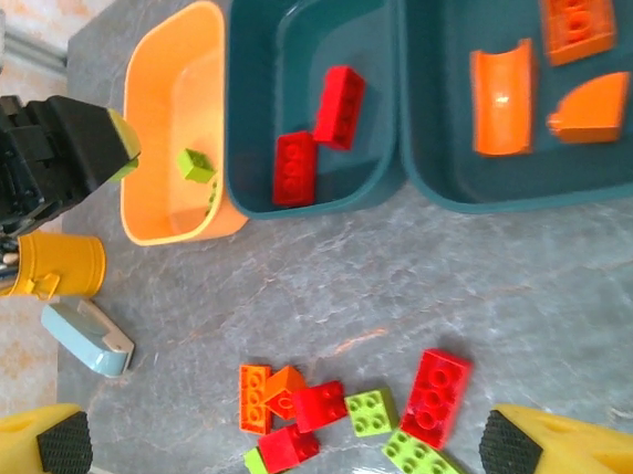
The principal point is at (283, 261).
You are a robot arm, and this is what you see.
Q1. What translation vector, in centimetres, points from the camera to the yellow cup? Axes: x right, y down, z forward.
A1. [-29.6, 0.7, 57.3]

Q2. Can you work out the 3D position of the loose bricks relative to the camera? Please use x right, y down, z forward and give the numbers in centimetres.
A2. [10.8, 9.2, 30.4]

